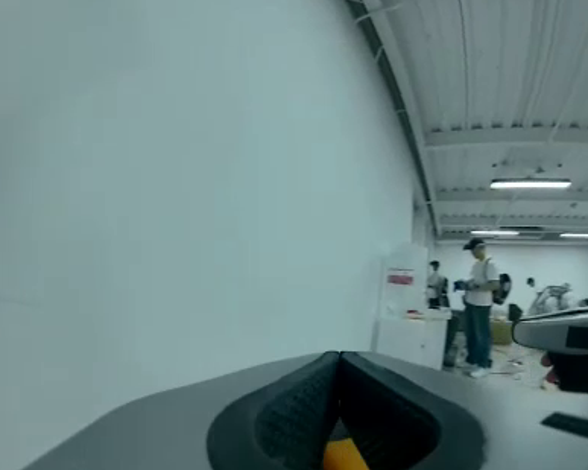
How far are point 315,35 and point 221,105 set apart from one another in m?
0.683

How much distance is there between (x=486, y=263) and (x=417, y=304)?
1.631 m

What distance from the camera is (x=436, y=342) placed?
1.834 m

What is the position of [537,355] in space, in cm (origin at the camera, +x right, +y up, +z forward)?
(354.8, -187.2, 201.9)

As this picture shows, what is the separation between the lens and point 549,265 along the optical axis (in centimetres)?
301.0

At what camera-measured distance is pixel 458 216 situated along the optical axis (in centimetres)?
407.8

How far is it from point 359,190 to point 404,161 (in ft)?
4.738

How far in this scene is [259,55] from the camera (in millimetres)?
583

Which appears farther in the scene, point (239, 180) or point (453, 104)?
point (453, 104)

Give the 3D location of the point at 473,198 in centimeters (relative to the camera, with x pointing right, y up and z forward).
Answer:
(310.3, 65.6, 322.3)

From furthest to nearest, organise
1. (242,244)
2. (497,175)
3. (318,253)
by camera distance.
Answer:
(497,175), (318,253), (242,244)

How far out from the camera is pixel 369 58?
1.367 meters

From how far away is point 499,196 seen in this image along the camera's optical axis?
2935mm

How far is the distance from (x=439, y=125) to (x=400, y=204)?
1.118m

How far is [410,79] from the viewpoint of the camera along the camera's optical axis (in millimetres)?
1626

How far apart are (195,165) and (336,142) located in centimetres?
69.4

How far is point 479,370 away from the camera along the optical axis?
1.871 meters

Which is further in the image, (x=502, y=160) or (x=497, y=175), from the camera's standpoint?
(x=497, y=175)

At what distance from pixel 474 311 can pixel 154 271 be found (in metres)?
3.011

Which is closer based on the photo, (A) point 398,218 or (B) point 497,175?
(A) point 398,218

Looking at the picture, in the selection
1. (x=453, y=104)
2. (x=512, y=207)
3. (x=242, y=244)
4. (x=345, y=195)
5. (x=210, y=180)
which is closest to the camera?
(x=210, y=180)

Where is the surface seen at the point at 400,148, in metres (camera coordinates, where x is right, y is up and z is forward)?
(1.049, 0.888, 2.057)

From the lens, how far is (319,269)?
0.862 metres
